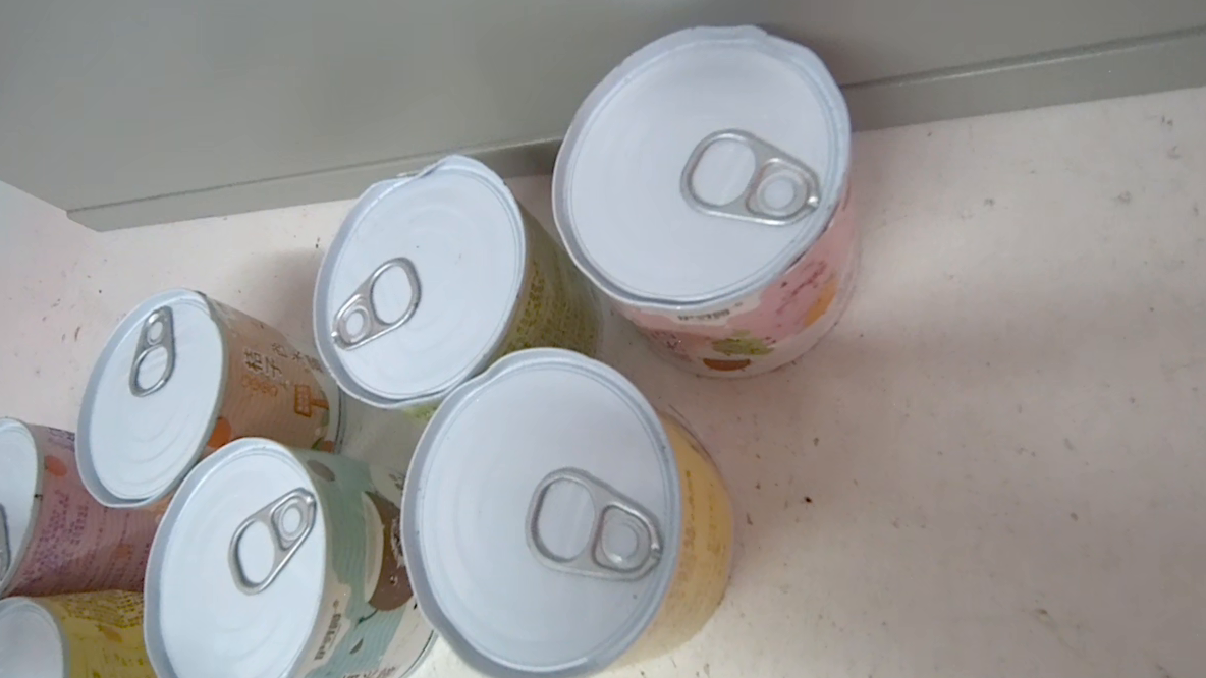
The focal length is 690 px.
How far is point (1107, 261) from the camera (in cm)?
17.9
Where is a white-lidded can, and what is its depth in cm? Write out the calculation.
Location: (705, 218)
Edges: (554, 214), (847, 192)
Span in the image = √((847 - 554)² + (214 - 192)²) = 294 px
Actual span ≈ 7.3 cm
Depth = focal length · actual span / span in the image = 690 · 7.3 / 294 = 17.1 cm
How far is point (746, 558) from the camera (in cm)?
19.8
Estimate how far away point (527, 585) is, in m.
0.163
